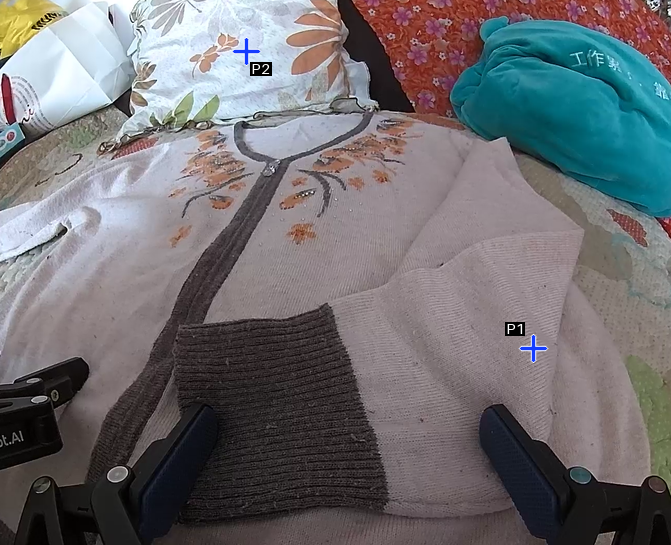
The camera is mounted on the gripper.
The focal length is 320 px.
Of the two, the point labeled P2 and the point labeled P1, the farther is the point labeled P2.
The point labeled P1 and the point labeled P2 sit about 48.4 centimetres from each other.
